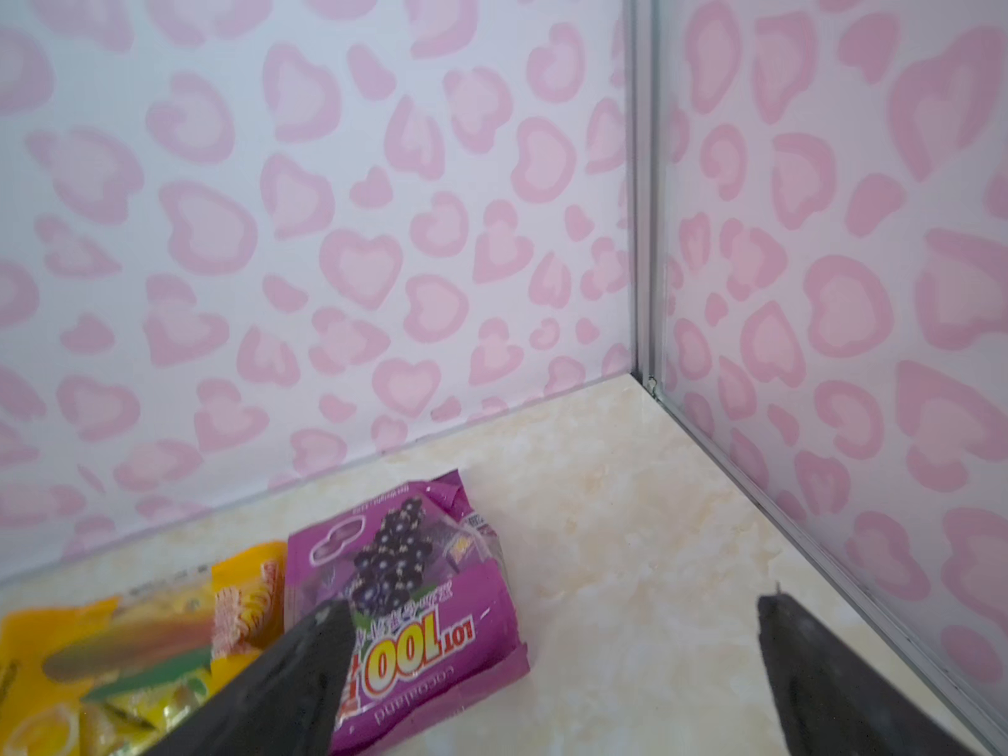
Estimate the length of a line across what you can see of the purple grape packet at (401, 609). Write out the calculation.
Actual span ≈ 14.1 cm
Edges: (364, 502), (441, 720)
Span in pixels = √((441 - 364)² + (720 - 502)²) = 231 px
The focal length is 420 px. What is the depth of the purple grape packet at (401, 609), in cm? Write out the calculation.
Depth = focal length × actual span / span in pixels = 420 × 14.1 / 231 = 25.6 cm
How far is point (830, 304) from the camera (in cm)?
31.5
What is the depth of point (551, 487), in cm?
40.9
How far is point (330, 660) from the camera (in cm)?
8.5
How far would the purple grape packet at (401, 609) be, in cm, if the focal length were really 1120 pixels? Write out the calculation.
Depth = focal length × actual span / span in pixels = 1120 × 14.1 / 231 = 68.4 cm
